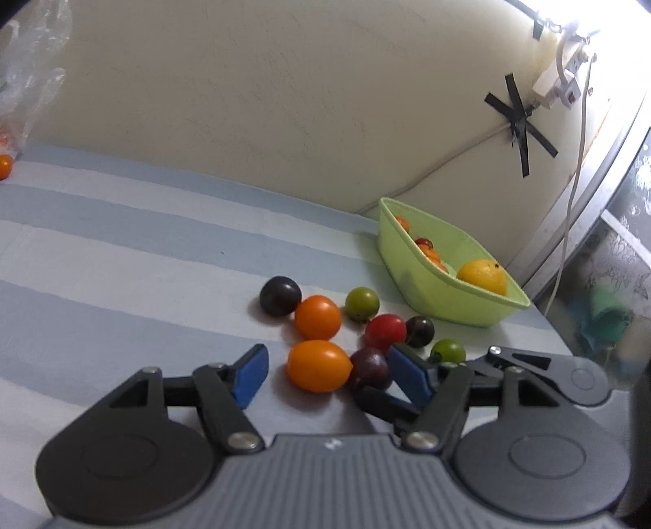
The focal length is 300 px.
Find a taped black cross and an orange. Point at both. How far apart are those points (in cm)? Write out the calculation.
Taped black cross: at (516, 114), depth ≈ 35.2 cm
Orange: at (317, 366), depth ≈ 15.0 cm
Offset across the image ≈ 41.7 cm
Depth offset = 35.2 - 15.0 = 20.2 cm
Total distance = √(offset across the image² + depth offset²) = √(41.7² + 20.2²) = 46.3 cm
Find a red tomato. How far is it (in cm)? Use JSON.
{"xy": [387, 329], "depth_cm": 19.5}
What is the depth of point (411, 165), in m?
0.393
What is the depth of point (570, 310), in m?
0.514
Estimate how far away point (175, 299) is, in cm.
16.7
